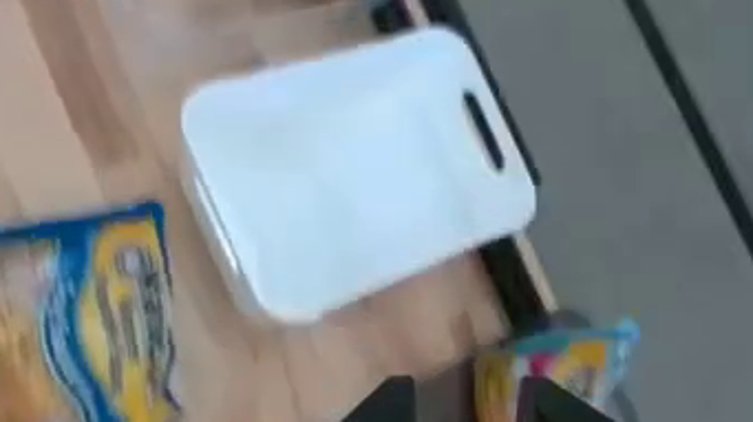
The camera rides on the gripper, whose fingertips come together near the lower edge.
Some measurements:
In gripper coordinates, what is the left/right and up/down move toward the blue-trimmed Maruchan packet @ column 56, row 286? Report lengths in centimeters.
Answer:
19.4 cm to the left; 7.6 cm down
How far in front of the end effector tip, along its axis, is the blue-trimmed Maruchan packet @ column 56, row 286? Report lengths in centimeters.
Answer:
Approx. 25.7 cm
